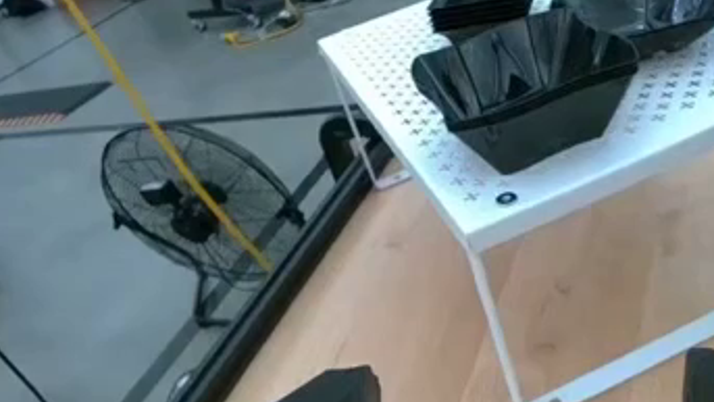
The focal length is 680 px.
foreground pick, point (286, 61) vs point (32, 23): Point (286, 61).
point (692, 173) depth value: 0.48 m.
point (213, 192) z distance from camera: 1.81 m.
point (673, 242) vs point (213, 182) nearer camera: Point (673, 242).
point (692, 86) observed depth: 0.31 m.
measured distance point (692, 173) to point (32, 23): 6.24 m.
